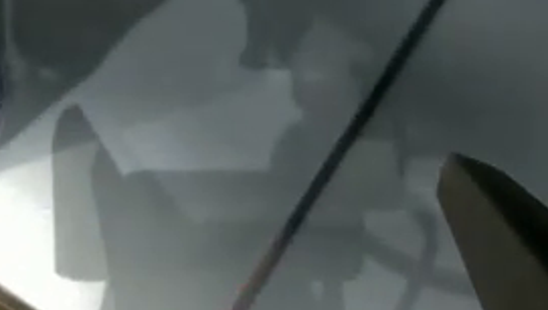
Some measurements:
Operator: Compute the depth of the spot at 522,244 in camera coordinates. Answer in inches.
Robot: 4.2 inches
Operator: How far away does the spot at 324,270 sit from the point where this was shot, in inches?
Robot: 8.1 inches
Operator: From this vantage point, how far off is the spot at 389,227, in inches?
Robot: 8.3 inches
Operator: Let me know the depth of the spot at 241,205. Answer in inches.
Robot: 8.0 inches
